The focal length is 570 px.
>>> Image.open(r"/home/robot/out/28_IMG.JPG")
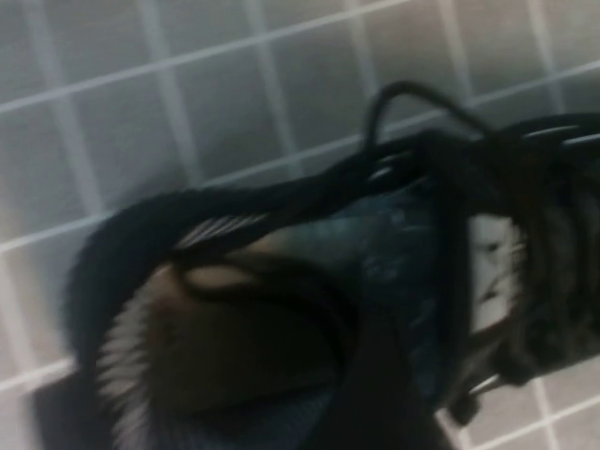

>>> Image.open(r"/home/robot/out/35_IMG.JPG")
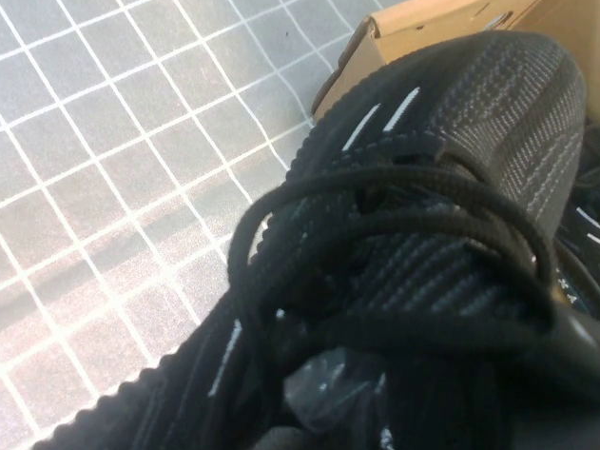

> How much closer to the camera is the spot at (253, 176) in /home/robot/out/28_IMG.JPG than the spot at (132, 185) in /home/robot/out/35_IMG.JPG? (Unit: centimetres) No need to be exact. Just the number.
17
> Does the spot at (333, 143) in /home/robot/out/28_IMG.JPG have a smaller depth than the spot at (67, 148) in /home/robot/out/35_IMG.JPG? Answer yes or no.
yes
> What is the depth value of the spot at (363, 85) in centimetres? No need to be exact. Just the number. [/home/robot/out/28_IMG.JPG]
24
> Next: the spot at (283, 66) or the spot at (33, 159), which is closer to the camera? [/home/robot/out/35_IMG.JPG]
spot at (33, 159)
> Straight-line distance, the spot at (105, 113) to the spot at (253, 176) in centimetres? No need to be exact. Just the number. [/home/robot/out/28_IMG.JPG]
6
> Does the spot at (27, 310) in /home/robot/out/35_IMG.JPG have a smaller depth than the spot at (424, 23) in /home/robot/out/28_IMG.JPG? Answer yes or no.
no
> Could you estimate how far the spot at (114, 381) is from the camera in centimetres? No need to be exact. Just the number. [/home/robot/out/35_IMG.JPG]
37
